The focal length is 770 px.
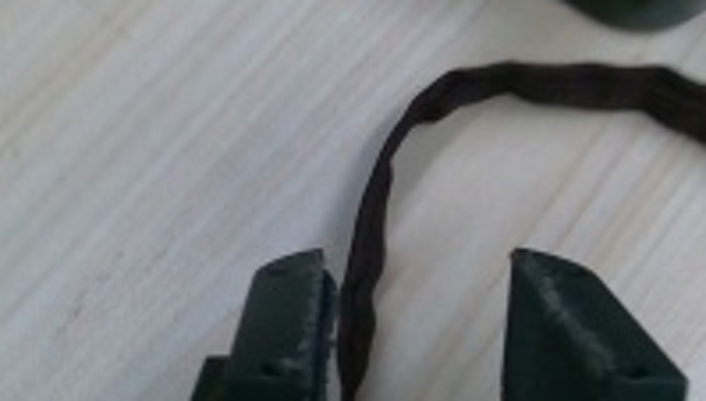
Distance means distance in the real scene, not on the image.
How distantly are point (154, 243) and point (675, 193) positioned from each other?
4.02 inches

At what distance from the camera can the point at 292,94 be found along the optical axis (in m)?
0.159

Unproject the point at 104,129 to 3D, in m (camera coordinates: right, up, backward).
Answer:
(-0.051, 0.014, -0.160)

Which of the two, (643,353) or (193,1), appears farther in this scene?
(193,1)

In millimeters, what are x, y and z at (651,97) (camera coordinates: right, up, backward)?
(58, 20, -151)

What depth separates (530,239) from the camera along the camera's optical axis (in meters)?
0.148

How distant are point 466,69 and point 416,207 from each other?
29 mm

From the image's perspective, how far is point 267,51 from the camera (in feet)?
0.533

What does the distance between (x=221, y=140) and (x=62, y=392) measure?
0.058 metres

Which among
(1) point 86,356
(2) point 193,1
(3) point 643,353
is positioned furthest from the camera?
(2) point 193,1

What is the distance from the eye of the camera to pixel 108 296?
14.9cm

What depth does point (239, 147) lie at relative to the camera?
15.7 centimetres

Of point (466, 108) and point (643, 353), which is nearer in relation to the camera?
point (643, 353)

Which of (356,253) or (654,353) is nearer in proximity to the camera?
(654,353)

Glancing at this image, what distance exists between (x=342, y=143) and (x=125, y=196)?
45 millimetres

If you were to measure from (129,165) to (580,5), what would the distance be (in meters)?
0.096

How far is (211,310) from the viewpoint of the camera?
0.483 feet

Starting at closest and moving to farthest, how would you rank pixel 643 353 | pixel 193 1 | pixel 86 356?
pixel 643 353
pixel 86 356
pixel 193 1

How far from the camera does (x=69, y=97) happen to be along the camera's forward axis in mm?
162

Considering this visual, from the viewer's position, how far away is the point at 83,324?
148 mm

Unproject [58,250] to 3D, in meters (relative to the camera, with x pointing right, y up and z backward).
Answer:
(-0.059, -0.010, -0.153)

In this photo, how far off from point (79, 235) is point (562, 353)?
10.5 cm

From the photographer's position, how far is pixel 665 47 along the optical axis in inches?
6.20
